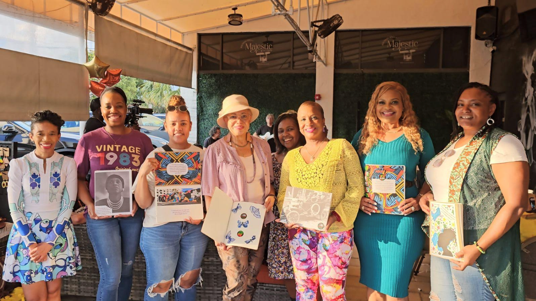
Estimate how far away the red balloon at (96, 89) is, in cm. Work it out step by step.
Opposite edges: (89, 81), (104, 90)
Real size ≈ 21.7 cm
Size in pixels = √((104 − 89)² + (90 − 81)²) = 17 px
Focal length ≈ 350 px
Distance from the camera = focal length × real size / size in pixels = 350 × 21.7 / 17 = 446.8 cm
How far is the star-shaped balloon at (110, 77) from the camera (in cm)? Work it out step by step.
Opposite edges: (100, 79), (120, 79)
Real size ≈ 29.1 cm
Size in pixels = 120 − 100 = 20 px
Distance from the camera = focal length × real size / size in pixels = 350 × 29.1 / 20 = 509.2 cm
